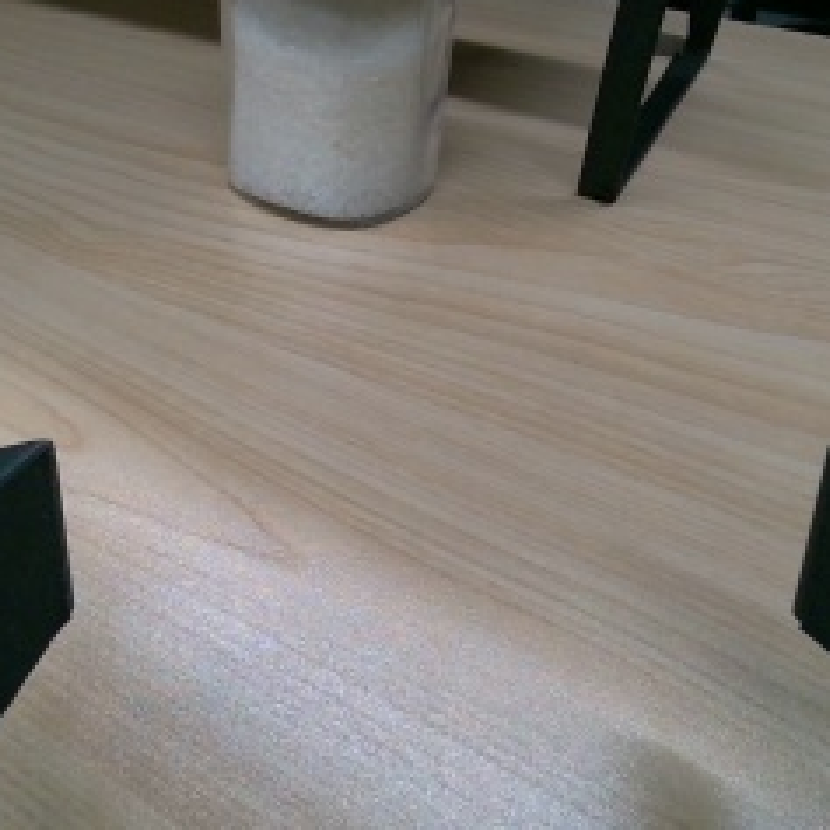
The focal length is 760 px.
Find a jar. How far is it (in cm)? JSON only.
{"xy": [341, 50], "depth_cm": 26.2}
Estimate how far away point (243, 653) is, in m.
0.164
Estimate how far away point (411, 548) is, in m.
0.188
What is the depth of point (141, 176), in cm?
33.6
